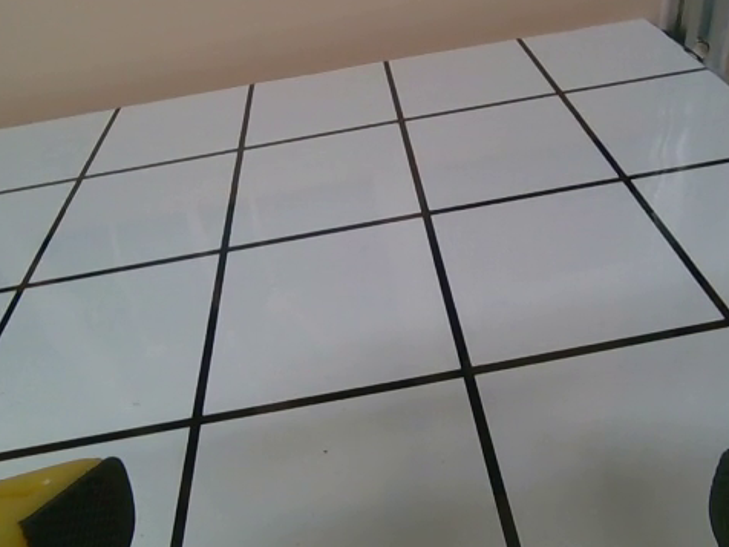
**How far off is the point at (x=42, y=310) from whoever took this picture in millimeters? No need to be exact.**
Roughly 289 mm

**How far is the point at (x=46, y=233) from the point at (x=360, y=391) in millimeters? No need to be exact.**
Roughly 218 mm

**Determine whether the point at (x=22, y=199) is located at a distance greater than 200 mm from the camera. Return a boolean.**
True

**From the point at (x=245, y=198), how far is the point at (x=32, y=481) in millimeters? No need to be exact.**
Roughly 256 mm

